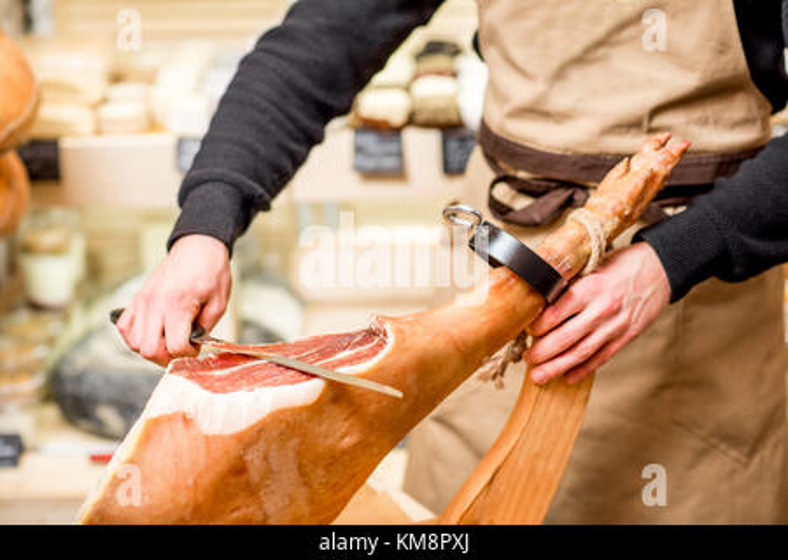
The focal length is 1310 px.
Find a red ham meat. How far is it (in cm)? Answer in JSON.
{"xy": [328, 424], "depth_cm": 108.7}
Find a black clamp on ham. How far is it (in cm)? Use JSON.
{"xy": [506, 252], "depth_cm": 119.3}
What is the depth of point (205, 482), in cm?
102.2
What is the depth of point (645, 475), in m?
1.553
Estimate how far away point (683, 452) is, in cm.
155.3
